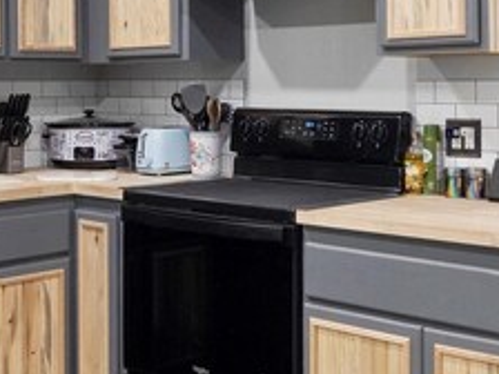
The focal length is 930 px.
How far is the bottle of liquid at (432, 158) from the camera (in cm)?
299.0
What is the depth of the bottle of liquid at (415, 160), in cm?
297.9
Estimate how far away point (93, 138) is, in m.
3.697
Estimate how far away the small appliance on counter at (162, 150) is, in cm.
351.8
